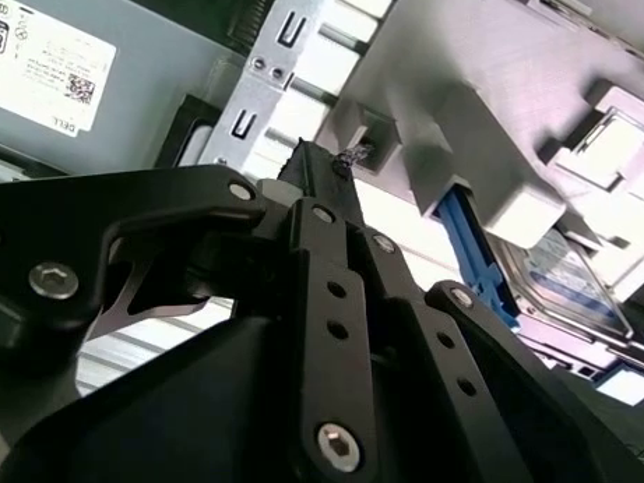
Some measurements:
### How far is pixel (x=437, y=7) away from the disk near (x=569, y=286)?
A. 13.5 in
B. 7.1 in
B

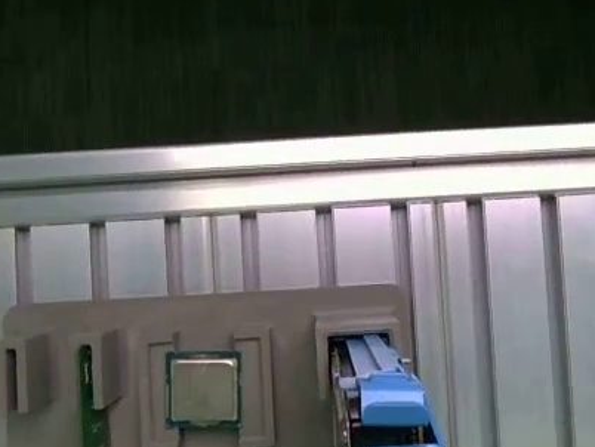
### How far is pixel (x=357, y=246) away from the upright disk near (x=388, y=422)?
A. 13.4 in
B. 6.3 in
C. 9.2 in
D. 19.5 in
B

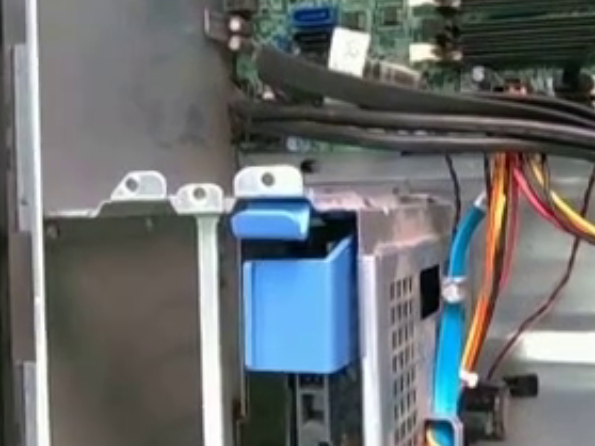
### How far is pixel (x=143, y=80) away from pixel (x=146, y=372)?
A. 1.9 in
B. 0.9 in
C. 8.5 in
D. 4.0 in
D

